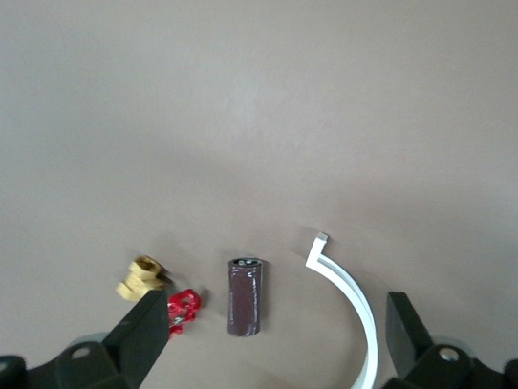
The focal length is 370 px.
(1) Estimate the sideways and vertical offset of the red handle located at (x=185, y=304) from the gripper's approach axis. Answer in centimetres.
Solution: 8.7cm to the left, 6.4cm down
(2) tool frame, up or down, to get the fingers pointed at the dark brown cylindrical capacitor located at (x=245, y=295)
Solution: down
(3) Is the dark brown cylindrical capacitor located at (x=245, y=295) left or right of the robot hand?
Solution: left
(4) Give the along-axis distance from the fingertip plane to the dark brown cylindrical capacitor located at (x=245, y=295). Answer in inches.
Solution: about 5.5in
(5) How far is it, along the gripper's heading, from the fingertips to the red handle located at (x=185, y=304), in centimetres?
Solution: about 14.5cm
